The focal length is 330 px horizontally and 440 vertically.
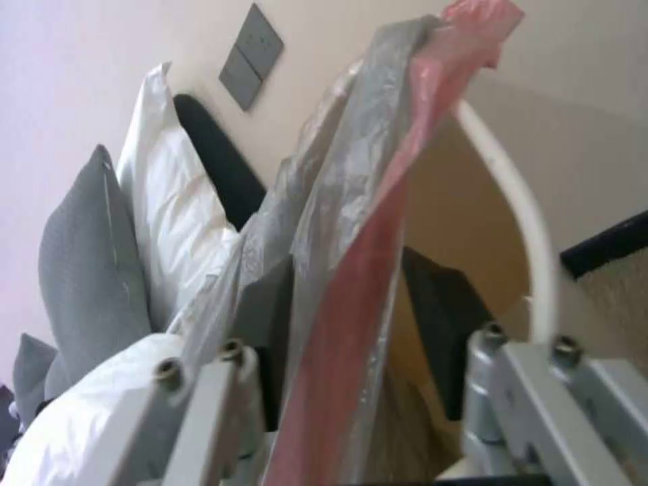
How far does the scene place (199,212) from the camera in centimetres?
77.2

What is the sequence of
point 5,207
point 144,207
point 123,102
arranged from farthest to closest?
point 5,207 → point 123,102 → point 144,207

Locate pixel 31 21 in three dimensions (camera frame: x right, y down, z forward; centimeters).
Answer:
(-80.4, -45.7, 88.8)

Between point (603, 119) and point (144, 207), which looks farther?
point (144, 207)

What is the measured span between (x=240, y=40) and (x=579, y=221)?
77.5cm

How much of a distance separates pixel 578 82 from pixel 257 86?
25.06 inches

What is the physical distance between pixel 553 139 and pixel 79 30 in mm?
1147

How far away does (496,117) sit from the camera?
618 millimetres

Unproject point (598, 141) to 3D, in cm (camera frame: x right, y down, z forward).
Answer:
(48.8, -13.7, 57.6)

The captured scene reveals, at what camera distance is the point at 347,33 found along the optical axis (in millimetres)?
653

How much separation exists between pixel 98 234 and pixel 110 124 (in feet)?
1.427

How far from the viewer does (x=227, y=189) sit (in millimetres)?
852

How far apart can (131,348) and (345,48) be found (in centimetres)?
57.9

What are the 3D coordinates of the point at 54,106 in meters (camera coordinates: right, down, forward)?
(-0.848, -0.323, 1.012)

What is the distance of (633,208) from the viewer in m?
0.605

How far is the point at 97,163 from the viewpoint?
0.721 meters

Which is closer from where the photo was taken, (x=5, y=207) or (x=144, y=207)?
(x=144, y=207)

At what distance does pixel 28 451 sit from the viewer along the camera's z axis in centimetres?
41.0

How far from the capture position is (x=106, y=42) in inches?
33.86

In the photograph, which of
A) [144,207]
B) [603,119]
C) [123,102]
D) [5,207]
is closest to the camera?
[603,119]

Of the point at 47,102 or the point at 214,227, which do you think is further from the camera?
the point at 47,102

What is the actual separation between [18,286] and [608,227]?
6.044ft

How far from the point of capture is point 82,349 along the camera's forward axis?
0.647 metres
